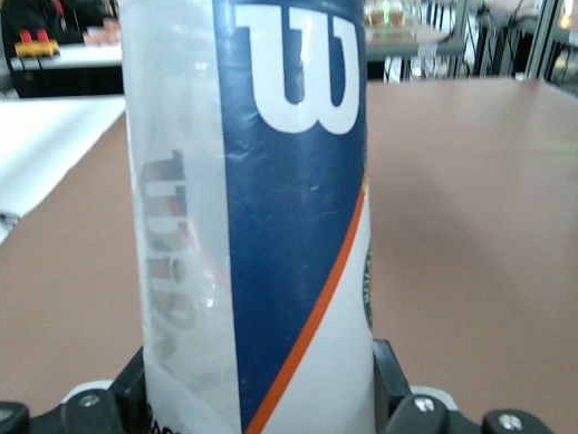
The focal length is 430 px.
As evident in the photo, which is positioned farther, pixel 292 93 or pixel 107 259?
pixel 107 259

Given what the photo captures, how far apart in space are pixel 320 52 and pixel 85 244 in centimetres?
61.0

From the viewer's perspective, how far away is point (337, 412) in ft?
0.38

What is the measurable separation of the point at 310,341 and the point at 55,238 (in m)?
0.64

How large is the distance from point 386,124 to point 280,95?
940mm

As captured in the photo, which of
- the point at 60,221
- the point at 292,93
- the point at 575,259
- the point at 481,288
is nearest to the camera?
the point at 292,93

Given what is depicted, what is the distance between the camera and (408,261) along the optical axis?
564 mm

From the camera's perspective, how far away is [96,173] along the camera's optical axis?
32.69 inches

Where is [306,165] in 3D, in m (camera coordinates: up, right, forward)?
(0.013, 0.004, 0.106)

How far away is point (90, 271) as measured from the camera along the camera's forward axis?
574 mm

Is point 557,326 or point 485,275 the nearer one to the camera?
point 557,326

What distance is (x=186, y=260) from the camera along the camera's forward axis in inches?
4.22

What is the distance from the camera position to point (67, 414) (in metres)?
0.11

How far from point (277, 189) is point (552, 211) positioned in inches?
26.84

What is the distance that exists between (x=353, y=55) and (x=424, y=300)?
43.8cm

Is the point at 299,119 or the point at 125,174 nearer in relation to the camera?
the point at 299,119

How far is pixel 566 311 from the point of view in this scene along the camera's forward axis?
47.6cm

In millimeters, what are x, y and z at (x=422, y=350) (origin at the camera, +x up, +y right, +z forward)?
(-136, 136, 440)

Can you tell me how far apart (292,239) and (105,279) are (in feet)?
1.70

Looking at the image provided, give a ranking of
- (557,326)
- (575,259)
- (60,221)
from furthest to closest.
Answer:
(60,221), (575,259), (557,326)

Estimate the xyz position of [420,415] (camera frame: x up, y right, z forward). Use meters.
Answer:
(-0.049, 0.032, 0.107)

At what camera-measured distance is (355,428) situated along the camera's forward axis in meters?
0.12

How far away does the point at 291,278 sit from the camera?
10.7cm
